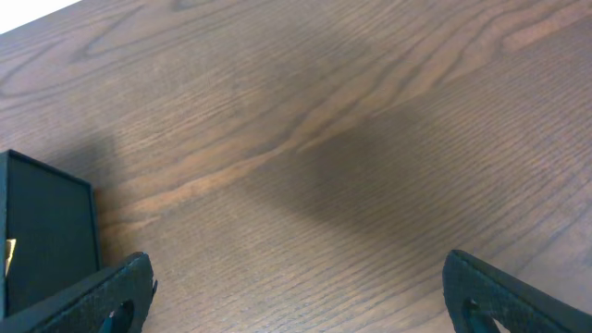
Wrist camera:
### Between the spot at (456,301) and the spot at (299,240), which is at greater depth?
spot at (299,240)

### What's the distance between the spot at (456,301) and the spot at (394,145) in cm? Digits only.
19

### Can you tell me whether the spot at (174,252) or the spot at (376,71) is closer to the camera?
spot at (174,252)

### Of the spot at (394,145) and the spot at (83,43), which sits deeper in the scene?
spot at (83,43)

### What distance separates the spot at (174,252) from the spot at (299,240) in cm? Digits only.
11

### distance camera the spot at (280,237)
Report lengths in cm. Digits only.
25

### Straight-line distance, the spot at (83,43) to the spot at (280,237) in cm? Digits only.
35

